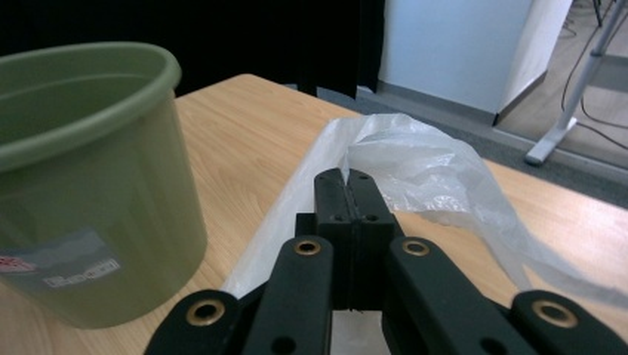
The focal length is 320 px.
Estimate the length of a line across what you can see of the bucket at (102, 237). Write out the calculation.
Physical size ≈ 26.8 cm
Edge pixels: (103, 43), (103, 326)
Size in the image = 326 − 43 = 283 px
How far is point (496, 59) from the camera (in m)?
1.53
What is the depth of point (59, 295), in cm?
24.3
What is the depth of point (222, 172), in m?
0.47
